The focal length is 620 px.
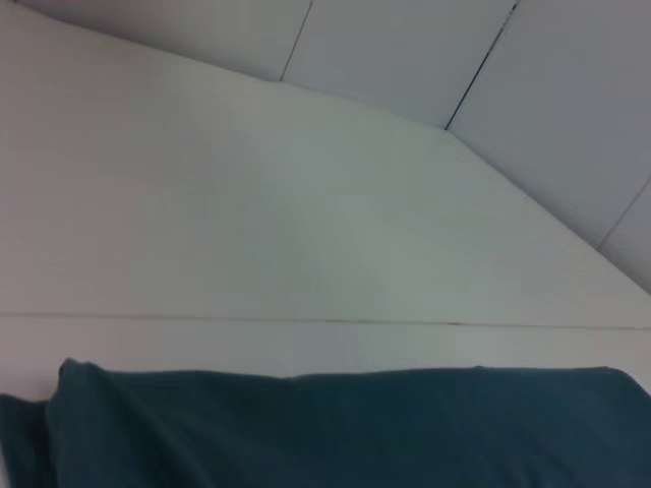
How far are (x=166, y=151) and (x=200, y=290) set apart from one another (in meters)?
0.22

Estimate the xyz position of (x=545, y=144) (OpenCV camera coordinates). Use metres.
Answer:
(0.387, -0.177, 1.067)

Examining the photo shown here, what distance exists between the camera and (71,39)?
76.6 cm

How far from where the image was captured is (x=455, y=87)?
1.18m

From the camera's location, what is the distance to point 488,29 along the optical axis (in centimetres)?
113.3

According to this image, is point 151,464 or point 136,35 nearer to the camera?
point 151,464

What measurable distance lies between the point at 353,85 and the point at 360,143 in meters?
0.20

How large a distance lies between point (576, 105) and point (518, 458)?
2.528 feet

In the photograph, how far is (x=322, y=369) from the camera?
0.42 meters

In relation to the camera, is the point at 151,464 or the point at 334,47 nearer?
the point at 151,464

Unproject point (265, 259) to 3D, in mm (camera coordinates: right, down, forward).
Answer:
(-44, 9, 512)

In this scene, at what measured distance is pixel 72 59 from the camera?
70.9 cm

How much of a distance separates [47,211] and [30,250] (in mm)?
51

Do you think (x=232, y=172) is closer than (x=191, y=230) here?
No

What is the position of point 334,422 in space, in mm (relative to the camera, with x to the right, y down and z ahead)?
(9, 105, 375)

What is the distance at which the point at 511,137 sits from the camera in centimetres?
112.1

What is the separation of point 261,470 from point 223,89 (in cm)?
62.7

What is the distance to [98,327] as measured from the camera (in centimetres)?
36.5

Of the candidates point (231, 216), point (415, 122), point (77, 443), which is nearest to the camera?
point (77, 443)

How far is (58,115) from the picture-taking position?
57.6 centimetres

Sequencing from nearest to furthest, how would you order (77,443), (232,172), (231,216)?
(77,443) → (231,216) → (232,172)

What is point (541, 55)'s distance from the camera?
1079 mm

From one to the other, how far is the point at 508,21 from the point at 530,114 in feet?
0.60
